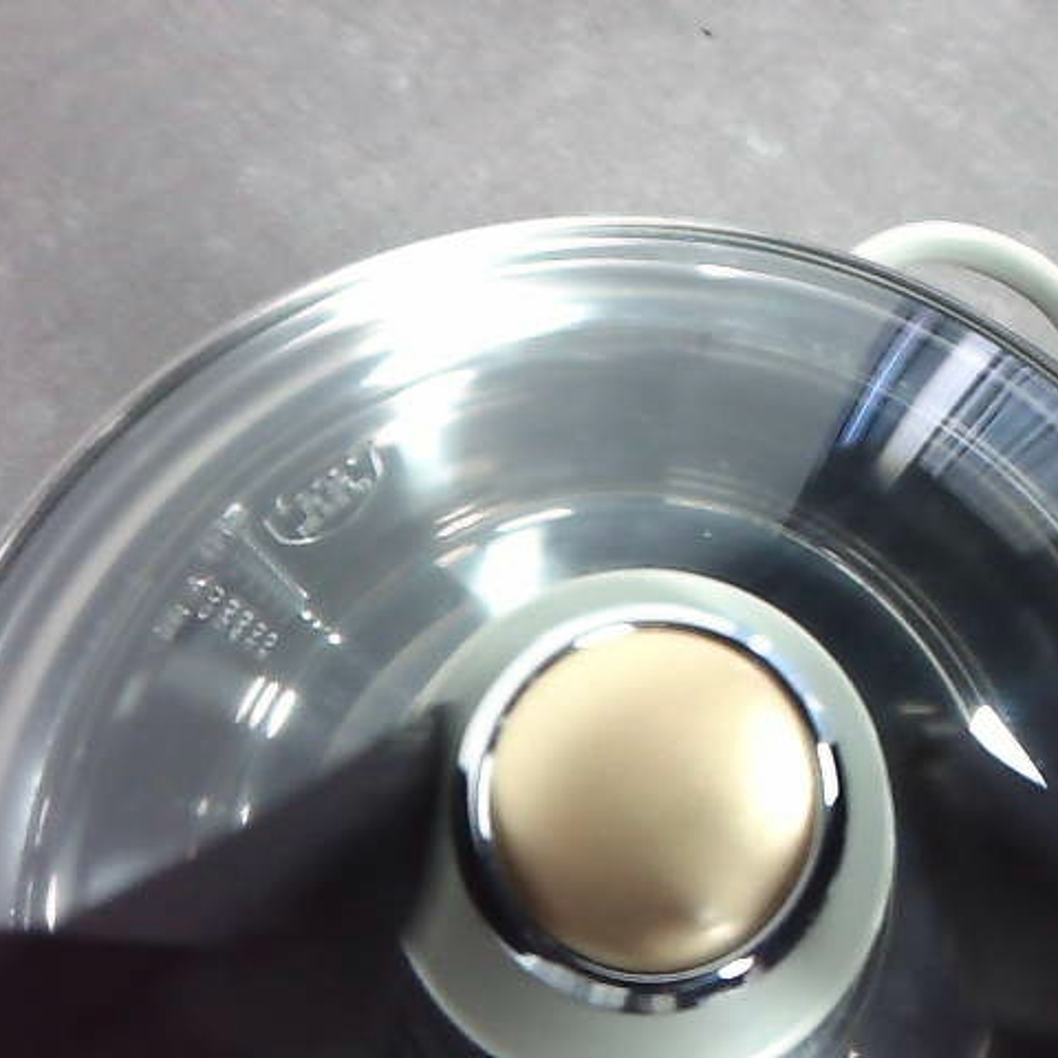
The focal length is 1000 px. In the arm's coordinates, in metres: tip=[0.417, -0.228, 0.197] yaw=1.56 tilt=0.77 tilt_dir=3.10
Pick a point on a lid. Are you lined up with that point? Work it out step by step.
Lid: at (505, 452)
Going straight down, the gripper lands at: (674, 732)
Error right in the image ≈ -0.037 m
Error up in the image ≈ 0.077 m
Image right, in the arm's axes = (cos(yaw), sin(yaw)) = (cos(1.56), sin(1.56)) = (0.011, 1.000)
Image up, in the arm's axes = (-sin(yaw), cos(yaw)) = (-1.000, 0.011)
Move = error right * image right + error up * image up = -0.037 * (0.011, 1.000) + 0.077 * (-1.000, 0.011) = (-0.077, -0.036) m
Goal = tip + move = (0.417, -0.228) + (-0.077, -0.036) = (0.340, -0.264) m
Distance to move = sqrt((-0.077)^2 + (-0.036)^2) = 0.085 m
Lined up (within 0.02 m)? 0.085 >= 0.02, so no
